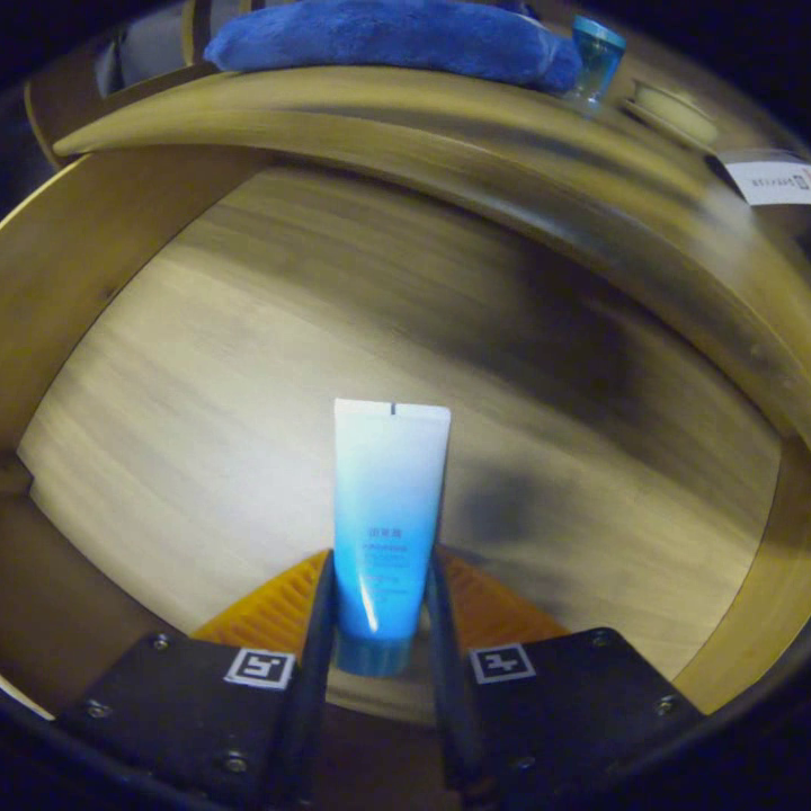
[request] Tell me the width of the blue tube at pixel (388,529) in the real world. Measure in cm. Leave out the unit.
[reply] 3.4
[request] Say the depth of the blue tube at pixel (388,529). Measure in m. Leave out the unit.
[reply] 0.116
